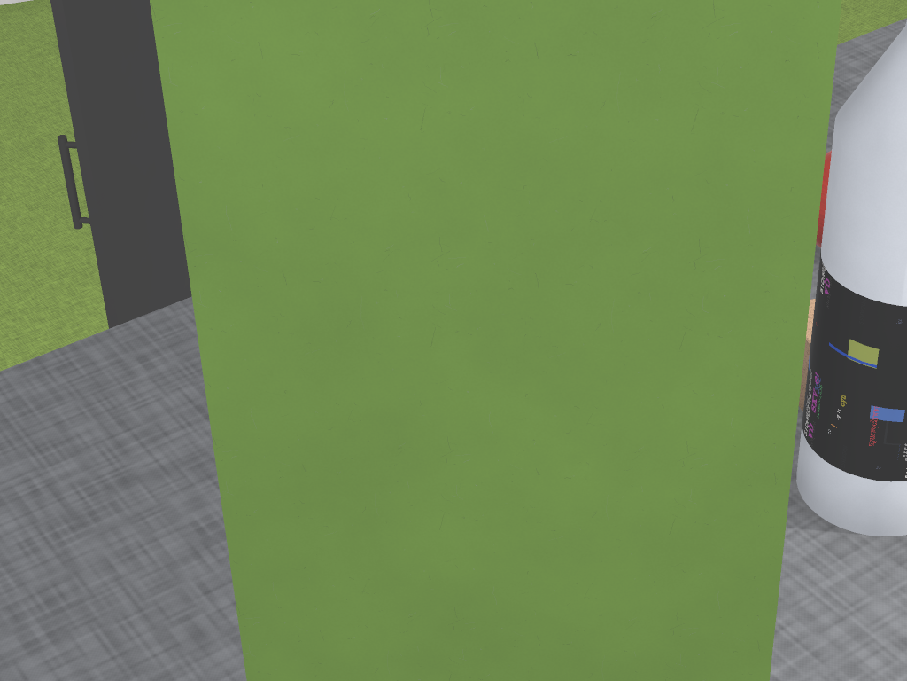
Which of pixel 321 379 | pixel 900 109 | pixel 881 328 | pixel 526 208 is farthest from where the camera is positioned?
pixel 881 328

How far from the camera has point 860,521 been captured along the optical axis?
98.7cm

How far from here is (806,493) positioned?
39.75 inches

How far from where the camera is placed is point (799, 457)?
3.334ft

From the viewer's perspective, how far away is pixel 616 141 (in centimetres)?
57.3

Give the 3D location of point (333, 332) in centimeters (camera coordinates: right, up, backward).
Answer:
(-4.2, 0.3, -62.5)

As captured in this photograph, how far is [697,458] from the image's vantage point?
649 millimetres

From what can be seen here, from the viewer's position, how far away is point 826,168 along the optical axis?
1179 millimetres

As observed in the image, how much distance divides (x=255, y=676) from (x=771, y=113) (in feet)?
1.060

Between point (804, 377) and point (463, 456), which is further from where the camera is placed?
point (804, 377)

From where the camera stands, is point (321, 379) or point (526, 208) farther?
point (321, 379)

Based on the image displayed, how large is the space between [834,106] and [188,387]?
0.567 m

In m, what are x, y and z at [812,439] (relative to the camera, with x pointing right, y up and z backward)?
(0.198, -0.054, -0.986)

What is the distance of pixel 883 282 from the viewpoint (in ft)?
2.935

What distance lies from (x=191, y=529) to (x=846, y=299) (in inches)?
15.09

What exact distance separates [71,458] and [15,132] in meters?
2.104

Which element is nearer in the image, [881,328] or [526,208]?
[526,208]

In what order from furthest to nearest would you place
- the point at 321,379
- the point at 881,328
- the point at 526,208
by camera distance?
the point at 881,328
the point at 321,379
the point at 526,208

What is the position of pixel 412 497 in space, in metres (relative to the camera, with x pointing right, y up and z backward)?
(-0.015, -0.058, -0.668)

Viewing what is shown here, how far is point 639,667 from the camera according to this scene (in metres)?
0.714

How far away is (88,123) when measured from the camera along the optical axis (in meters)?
2.085

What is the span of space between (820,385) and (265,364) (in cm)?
42.0

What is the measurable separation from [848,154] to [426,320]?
337mm
